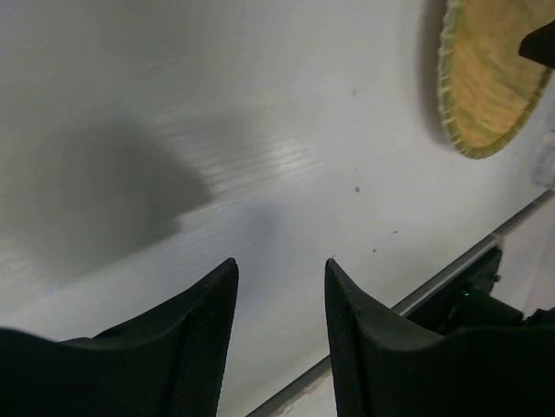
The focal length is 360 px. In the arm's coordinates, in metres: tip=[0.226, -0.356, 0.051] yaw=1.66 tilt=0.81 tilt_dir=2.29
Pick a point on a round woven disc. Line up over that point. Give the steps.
Round woven disc: pixel (491, 87)
Going straight down, the gripper lands at: (230, 231)
Error right in the image ≈ 0.219 m
Error up in the image ≈ 0.058 m
Image right, in the arm's axes = (cos(yaw), sin(yaw)) = (cos(1.66), sin(1.66)) = (-0.089, 0.996)
Image up, in the arm's axes = (-sin(yaw), cos(yaw)) = (-0.996, -0.089)
Move = error right * image right + error up * image up = 0.219 * (-0.089, 0.996) + 0.058 * (-0.996, -0.089) = (-0.077, 0.213) m
Goal = tip + move = (0.226, -0.356) + (-0.077, 0.213) = (0.149, -0.143) m
Distance to move = sqrt((-0.077)^2 + 0.213^2) = 0.226 m
Already lined up (within 0.02 m)? 0.226 >= 0.02, so no
